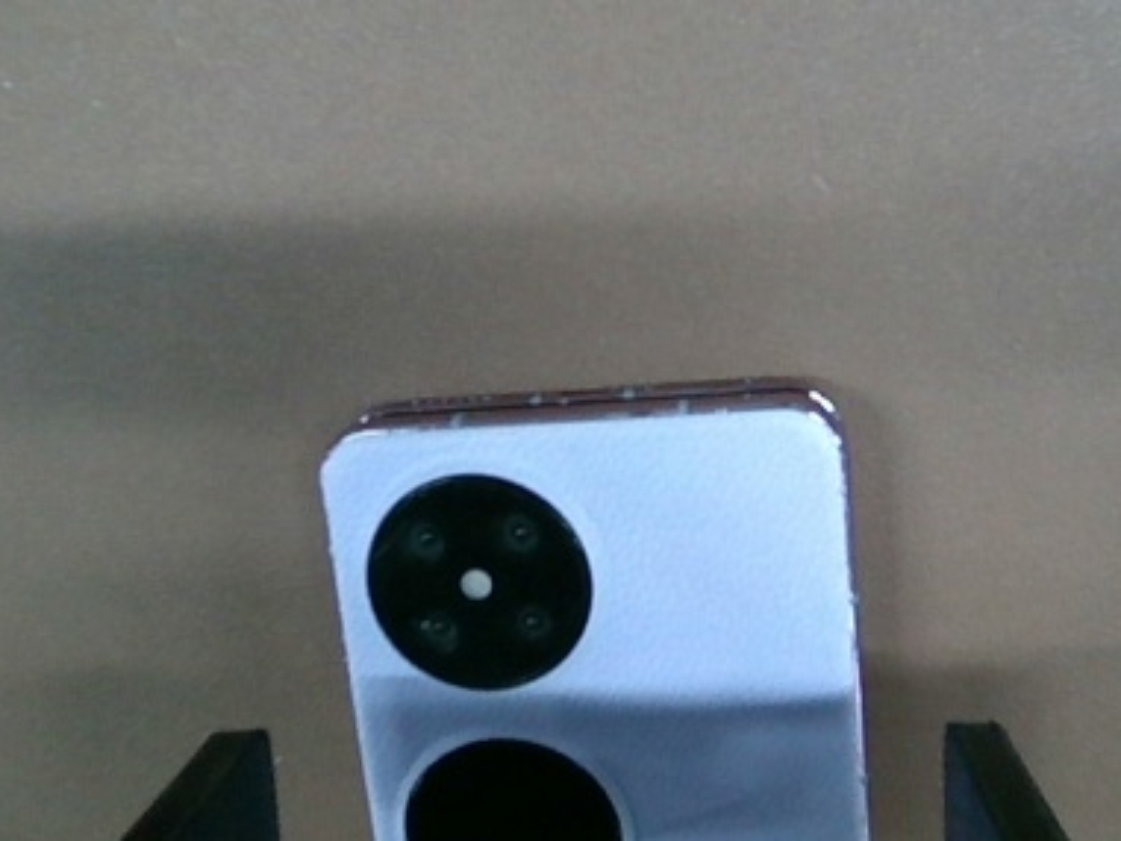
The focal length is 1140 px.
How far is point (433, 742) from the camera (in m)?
0.16
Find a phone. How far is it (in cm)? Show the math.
Pixel: (598, 586)
Endpoints: (351, 689), (856, 661)
Size in pixels = sqrt((856 - 351)^2 + (689 - 661)^2) = 506 px
Physical size ≈ 6.9 cm
Distance from the camera = focal length * physical size / size in pixels = 1140 * 6.9 / 506 = 15.5 cm
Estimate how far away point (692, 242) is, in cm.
16.0
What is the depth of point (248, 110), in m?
0.16
